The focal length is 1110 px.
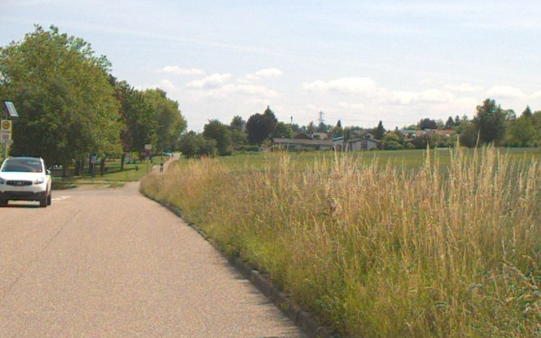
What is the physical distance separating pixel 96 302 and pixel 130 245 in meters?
7.89

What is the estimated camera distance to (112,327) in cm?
1013

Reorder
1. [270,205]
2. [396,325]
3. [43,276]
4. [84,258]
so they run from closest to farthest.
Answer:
[396,325]
[43,276]
[270,205]
[84,258]

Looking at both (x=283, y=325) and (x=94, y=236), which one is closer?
(x=283, y=325)

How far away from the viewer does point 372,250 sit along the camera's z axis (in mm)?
10042

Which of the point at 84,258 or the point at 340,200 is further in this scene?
the point at 84,258

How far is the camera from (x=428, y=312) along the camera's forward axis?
721 centimetres

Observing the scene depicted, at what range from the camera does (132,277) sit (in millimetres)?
14529

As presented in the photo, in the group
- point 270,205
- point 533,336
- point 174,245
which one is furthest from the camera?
point 174,245

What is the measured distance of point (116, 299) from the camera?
12062 mm

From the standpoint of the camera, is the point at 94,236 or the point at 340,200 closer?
the point at 340,200

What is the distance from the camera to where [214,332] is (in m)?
10.0

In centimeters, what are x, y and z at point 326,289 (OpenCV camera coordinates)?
(50, 102, 1007)

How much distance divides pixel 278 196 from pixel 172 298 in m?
2.73

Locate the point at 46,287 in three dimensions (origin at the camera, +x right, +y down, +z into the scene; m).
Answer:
(-2.65, 1.34, 13.07)

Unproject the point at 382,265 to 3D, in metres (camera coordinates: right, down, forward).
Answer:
(0.90, 0.75, 9.22)

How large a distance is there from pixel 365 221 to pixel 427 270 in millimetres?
2378

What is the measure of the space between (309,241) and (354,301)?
256 cm

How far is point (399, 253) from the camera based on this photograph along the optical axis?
29.2 ft

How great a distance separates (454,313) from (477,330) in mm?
518

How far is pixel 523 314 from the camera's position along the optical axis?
6201 millimetres

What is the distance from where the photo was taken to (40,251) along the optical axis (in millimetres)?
18327

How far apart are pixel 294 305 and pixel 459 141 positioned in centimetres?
343
